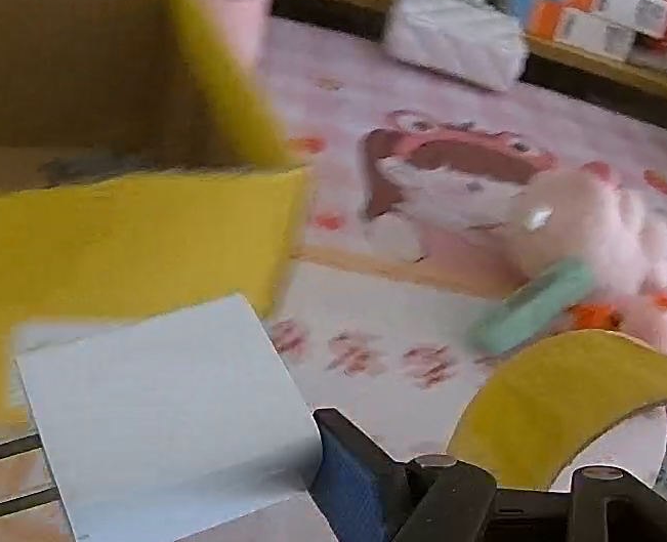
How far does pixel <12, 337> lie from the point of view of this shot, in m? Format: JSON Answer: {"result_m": 0.235}
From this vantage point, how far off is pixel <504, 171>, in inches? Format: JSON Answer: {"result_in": 21.8}
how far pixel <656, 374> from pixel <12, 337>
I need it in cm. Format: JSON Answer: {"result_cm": 19.6}
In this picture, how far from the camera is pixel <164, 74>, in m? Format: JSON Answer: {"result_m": 0.407}
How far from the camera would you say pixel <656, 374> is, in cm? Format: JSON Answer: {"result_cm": 18.5}
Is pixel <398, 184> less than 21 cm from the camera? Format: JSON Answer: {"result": false}
